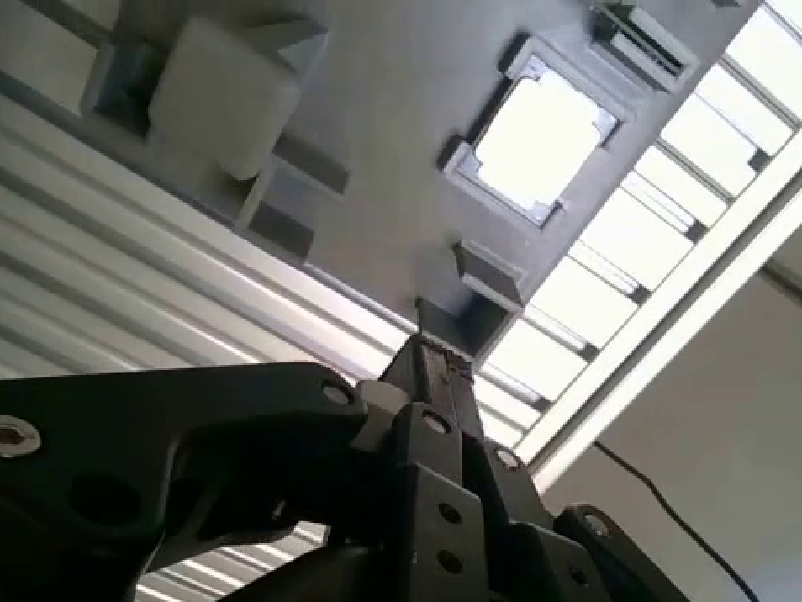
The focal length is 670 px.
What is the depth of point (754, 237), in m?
0.32
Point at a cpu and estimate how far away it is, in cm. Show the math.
Location: (543, 133)
Edge pixels: (496, 114), (579, 169)
Size in pixels = sqrt((579 - 496)**2 + (169 - 114)**2) = 100 px
True size ~ 4.3 cm
Distance = focal length * true size / size in pixels = 670 * 4.3 / 100 = 28.8 cm
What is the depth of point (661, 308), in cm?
34.6
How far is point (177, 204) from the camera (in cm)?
31.3
